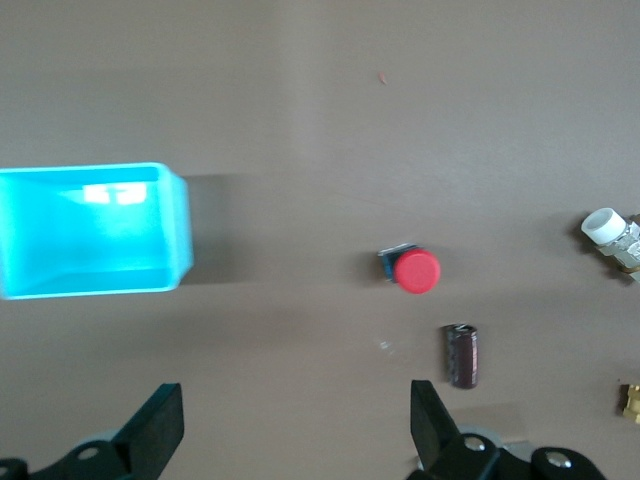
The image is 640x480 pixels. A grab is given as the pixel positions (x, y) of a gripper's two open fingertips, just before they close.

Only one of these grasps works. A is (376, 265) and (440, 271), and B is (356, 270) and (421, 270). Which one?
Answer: A

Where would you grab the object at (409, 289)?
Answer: [[391, 293], [426, 238]]

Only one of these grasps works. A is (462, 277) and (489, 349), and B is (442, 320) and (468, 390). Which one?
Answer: B

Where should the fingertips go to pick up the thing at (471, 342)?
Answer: [[438, 355], [482, 353]]

